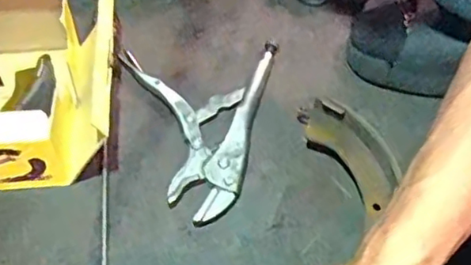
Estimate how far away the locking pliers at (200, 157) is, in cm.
62.4
